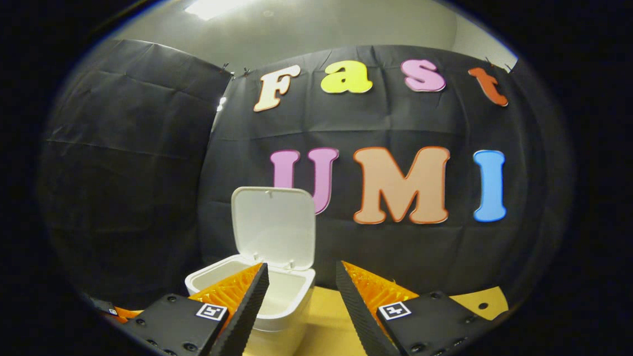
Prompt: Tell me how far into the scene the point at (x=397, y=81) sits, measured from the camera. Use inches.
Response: 28.6 in

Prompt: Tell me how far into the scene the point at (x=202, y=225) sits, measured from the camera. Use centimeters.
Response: 98.7 cm

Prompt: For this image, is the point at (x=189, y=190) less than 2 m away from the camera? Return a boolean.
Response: true

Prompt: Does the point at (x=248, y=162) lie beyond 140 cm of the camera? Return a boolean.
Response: false

